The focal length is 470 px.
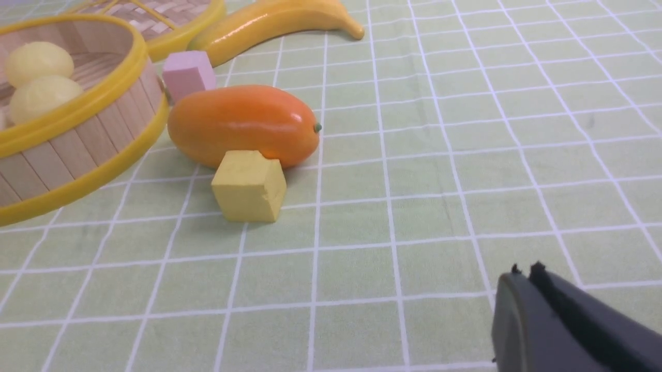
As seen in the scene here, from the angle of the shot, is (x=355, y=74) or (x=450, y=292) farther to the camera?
(x=355, y=74)

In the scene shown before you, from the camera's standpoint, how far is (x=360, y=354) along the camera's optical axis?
23.6 cm

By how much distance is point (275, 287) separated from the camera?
272 millimetres

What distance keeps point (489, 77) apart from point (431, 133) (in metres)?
0.09

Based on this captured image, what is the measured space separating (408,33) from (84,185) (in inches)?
13.16

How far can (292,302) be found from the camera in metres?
0.26

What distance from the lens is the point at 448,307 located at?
0.25 m

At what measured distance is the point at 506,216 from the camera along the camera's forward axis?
28.9cm

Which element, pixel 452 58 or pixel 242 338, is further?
pixel 452 58

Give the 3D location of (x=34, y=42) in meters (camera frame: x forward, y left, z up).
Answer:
(0.420, 0.274, 0.136)

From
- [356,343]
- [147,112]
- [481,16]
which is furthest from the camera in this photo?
[481,16]

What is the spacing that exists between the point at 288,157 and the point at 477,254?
0.14m

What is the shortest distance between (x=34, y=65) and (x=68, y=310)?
0.24 metres

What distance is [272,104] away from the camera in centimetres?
31.6

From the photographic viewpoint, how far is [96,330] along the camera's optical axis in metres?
0.27

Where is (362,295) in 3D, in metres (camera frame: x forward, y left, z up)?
(0.260, -0.012, -0.056)

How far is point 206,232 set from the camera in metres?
0.31

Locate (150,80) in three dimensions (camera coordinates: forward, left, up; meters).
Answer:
(0.389, 0.157, 0.094)

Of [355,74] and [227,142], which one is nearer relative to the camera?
[227,142]

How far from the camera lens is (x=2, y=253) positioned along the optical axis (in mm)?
321

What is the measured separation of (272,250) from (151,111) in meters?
0.18

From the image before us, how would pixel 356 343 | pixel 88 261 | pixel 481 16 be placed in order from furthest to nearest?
pixel 481 16
pixel 88 261
pixel 356 343

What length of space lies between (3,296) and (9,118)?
17.9 centimetres
